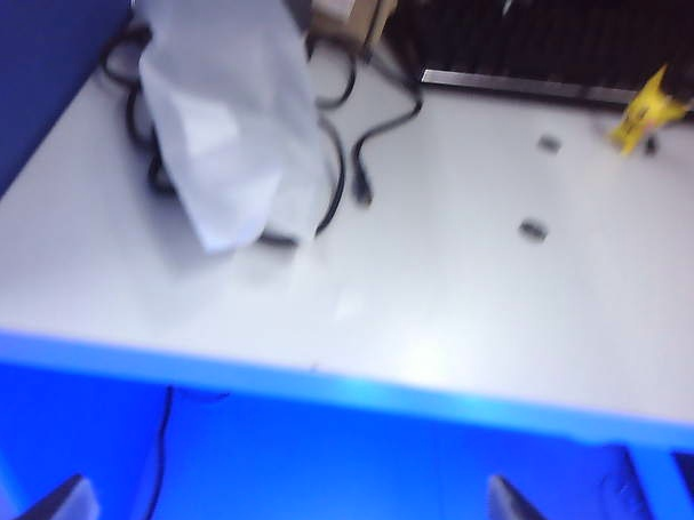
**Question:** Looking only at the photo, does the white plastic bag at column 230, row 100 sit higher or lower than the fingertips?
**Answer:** The white plastic bag at column 230, row 100 is higher in the photo.

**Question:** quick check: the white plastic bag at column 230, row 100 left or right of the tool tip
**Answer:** Left for the white plastic bag at column 230, row 100.

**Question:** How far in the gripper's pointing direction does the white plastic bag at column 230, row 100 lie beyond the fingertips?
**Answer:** 10.8 inches along the approach axis.

